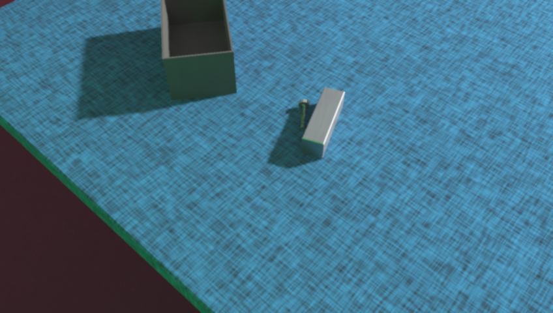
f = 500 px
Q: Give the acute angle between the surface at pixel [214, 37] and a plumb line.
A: ~90 deg.
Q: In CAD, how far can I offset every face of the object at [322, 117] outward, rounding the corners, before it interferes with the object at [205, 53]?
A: ~9 cm.
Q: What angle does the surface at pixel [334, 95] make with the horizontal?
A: ~0 deg.
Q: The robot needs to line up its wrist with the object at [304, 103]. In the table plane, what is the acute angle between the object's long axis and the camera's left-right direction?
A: ~84 deg.
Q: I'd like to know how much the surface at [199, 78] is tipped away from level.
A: ~90 deg.
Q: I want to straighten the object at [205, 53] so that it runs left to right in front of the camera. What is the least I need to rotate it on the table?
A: ~81 deg.
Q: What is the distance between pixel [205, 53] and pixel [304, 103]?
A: ~12 cm.
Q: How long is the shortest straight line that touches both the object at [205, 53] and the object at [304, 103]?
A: ~7 cm.
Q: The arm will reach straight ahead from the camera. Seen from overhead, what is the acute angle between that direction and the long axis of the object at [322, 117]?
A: ~20 deg.
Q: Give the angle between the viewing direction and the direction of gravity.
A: ~39 deg.
